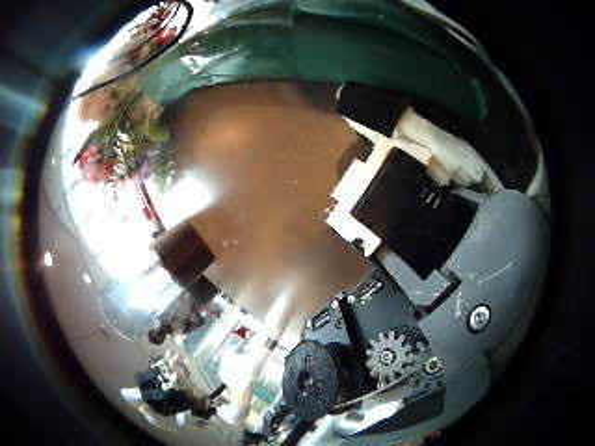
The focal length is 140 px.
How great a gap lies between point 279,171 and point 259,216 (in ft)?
0.157

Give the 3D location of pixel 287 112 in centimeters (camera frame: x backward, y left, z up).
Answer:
(-6.4, 0.3, 5.7)

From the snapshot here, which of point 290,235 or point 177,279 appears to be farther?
point 177,279

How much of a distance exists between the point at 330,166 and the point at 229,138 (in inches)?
2.97

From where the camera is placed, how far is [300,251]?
120mm

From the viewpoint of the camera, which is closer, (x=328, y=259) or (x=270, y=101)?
(x=270, y=101)

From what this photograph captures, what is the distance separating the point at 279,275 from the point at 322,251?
0.081m

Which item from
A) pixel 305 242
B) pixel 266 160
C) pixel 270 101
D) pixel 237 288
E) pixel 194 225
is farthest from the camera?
pixel 237 288

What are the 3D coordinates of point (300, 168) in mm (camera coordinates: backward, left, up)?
(-79, -4, 30)

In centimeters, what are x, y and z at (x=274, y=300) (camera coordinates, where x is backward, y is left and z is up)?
(-23.1, 3.3, -14.5)

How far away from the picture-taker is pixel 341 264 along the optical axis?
0.106 meters

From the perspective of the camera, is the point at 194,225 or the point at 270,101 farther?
the point at 194,225

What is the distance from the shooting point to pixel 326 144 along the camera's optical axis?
0.213 feet

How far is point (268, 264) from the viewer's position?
161 millimetres

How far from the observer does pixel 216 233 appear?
18.7cm

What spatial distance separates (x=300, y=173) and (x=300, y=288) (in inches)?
5.35

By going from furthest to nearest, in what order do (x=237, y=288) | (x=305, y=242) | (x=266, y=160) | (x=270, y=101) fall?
(x=237, y=288), (x=305, y=242), (x=266, y=160), (x=270, y=101)

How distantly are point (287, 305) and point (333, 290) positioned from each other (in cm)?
12.4

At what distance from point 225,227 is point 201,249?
0.126 m

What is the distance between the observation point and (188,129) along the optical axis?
103 millimetres

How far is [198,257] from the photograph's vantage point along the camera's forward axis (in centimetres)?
22.8

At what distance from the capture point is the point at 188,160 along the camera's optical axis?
129 mm

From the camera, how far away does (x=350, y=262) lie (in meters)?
0.100
